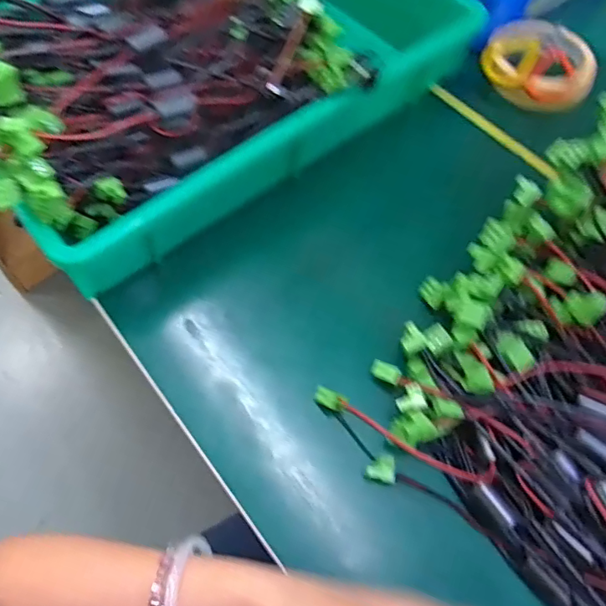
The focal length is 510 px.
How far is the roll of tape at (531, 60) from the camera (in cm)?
49.3
